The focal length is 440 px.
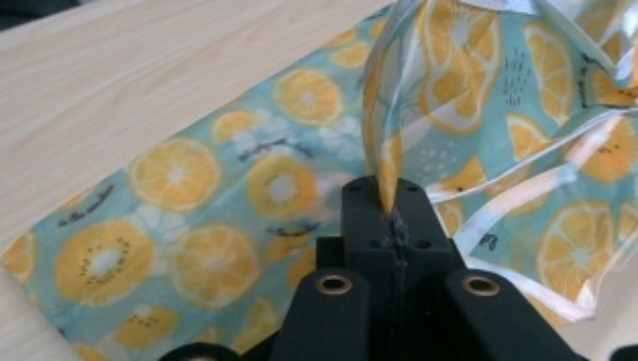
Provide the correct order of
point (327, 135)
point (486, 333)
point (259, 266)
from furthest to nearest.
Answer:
point (327, 135)
point (259, 266)
point (486, 333)

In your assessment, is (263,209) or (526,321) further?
(263,209)

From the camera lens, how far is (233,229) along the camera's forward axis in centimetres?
26.1

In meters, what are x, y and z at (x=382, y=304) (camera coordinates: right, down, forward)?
(0.012, 0.024, 0.083)

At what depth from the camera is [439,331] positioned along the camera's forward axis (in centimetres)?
7.8

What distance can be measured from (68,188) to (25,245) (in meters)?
0.041

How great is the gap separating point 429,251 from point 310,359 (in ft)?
0.111

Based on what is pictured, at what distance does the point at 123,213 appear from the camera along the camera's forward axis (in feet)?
0.871

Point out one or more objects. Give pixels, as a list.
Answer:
- cloth (480,94)

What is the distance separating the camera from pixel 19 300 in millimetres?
235

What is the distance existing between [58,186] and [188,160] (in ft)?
0.256

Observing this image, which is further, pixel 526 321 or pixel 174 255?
pixel 174 255

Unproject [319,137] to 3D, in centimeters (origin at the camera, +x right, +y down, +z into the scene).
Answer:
(0.0, -2.9, 30.1)

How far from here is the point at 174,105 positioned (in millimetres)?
321

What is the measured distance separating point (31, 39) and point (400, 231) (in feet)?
1.193

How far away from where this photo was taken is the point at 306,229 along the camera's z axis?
0.861ft

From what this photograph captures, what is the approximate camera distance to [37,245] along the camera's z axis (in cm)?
25.1

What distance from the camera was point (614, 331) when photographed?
25.4 cm
